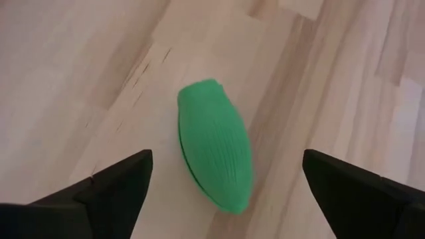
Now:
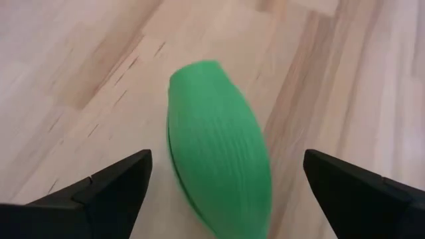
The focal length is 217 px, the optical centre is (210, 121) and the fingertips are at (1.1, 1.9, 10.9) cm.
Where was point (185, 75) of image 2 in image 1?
[190, 92]
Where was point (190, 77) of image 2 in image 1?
[195, 94]
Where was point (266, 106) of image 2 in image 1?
[253, 104]
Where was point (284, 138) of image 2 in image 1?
[266, 129]
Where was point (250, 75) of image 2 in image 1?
[241, 77]
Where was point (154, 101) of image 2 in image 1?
[165, 101]
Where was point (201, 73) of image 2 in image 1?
[203, 91]
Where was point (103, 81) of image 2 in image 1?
[123, 85]
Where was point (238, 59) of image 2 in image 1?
[232, 63]
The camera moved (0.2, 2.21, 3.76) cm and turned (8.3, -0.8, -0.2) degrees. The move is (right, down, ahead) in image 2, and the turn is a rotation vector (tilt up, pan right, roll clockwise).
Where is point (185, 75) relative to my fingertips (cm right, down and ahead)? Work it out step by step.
In image 1: (190, 92)
Lens distortion: small
Corrected for the turn = (190, 92) rotated by (-8.3, 0.8, 0.2) degrees = (193, 124)
Parallax in y = 124 - 75 = 49 px
Pixels from centre = 124 - 121 = 3 px
Depth = (focal length · move down - pixels from centre · move ahead) / parallax = (217 · 2.21 - 3 · 3.76) / 49 = (479.57 - 11.28) / 49 = 468.29 / 49 = 9.6 cm
Right of the camera = (x - centre x) · depth / focal length = (185 - 210) · 9.6 / 217 = -1.1 cm
Down from the camera = (y - centre y) · depth / focal length = (75 - 121) · 9.6 / 217 = -2.0 cm
Offset = (right, down, depth) - fingertips = (-1.1, -2.0, 9.6) - (1.1, 1.9, 10.9) = (-2.2, -3.9, -1.3) cm
Would the fingertips close on that exact spot? no
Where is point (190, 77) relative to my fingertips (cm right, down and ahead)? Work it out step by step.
In image 1: (195, 94)
Lens distortion: small
Corrected for the turn = (195, 94) rotated by (-8.3, 0.8, 0.2) degrees = (198, 126)
Parallax in y = 126 - 77 = 49 px
Pixels from centre = 126 - 121 = 5 px
Depth = (focal length · move down - pixels from centre · move ahead) / parallax = (217 · 2.21 - 5 · 3.76) / 49 = (479.57 - 18.8) / 49 = 460.77 / 49 = 9.4 cm
Right of the camera = (x - centre x) · depth / focal length = (190 - 210) · 9.4 / 217 = -0.9 cm
Down from the camera = (y - centre y) · depth / focal length = (77 - 121) · 9.4 / 217 = -1.9 cm
Offset = (right, down, depth) - fingertips = (-0.9, -1.9, 9.4) - (1.1, 1.9, 10.9) = (-2.0, -3.8, -1.5) cm
Would the fingertips close on that exact spot? no
